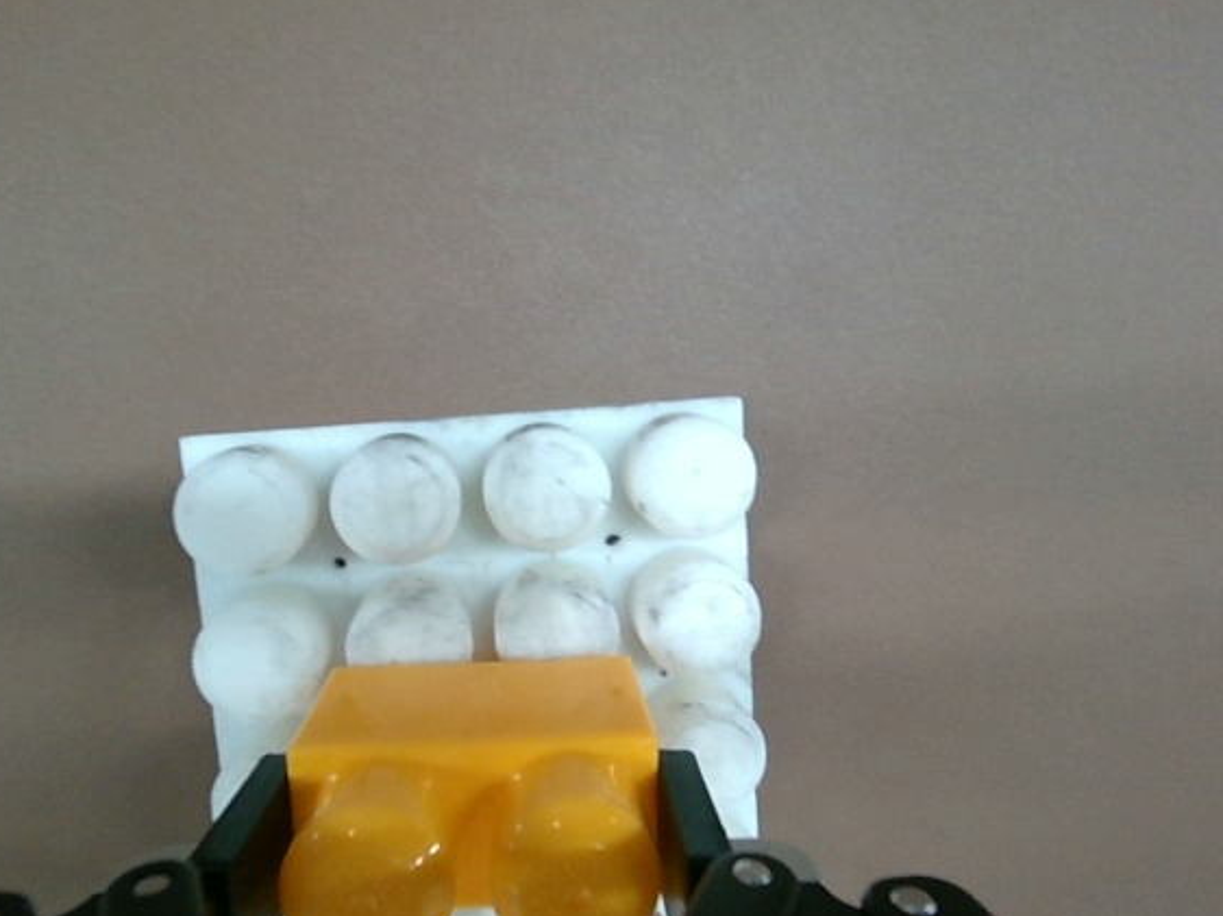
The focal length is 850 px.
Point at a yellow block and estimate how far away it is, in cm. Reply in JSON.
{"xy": [466, 784], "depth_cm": 13.7}
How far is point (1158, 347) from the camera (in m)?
0.208
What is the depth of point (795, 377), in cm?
20.1
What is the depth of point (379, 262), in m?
0.191
